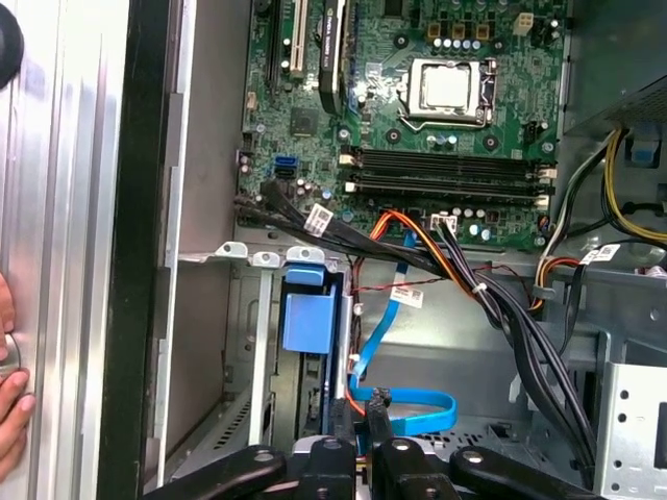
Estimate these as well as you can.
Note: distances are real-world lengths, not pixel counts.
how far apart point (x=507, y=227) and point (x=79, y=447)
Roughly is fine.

The distance is about 41 centimeters.

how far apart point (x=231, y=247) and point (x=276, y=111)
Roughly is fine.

The distance is about 18 centimeters.

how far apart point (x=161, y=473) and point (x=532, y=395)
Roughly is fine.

The distance is about 19 centimeters.

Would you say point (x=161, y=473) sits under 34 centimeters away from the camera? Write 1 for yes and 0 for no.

1

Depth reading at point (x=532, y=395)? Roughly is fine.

I'd say 22 centimeters.

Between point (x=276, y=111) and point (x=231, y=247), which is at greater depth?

The more distant is point (x=276, y=111).

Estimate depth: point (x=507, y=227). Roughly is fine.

Depth: 32 centimeters.

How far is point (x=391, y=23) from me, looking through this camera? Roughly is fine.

Its depth is about 32 centimeters.

